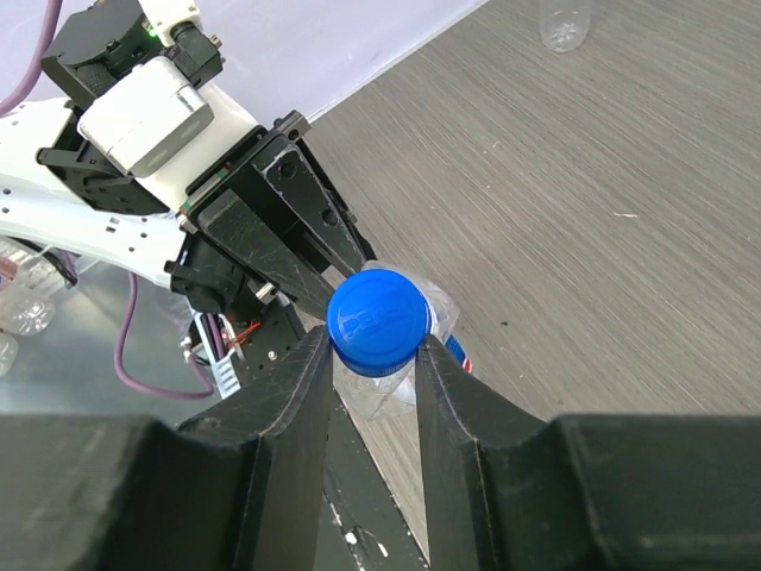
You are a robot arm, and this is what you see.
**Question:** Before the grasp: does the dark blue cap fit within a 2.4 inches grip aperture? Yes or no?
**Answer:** yes

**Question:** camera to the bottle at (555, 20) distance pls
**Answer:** about 23.7 inches

